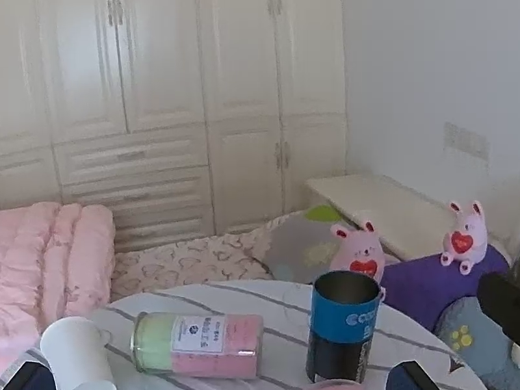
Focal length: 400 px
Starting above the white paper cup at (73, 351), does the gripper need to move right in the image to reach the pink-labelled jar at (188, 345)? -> Yes.
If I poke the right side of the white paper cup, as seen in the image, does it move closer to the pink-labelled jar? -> No.
